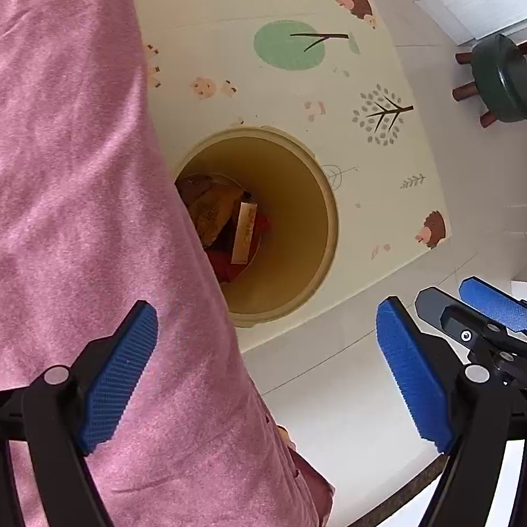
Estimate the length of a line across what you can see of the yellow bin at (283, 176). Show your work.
True span ≈ 28.2 cm
Edges: (233, 129), (301, 304)
Apparent span = sqrt((301 - 233)^2 + (304 - 129)^2) = 188 px
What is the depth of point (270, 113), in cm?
81.6
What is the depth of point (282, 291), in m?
0.568
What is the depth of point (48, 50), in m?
0.183
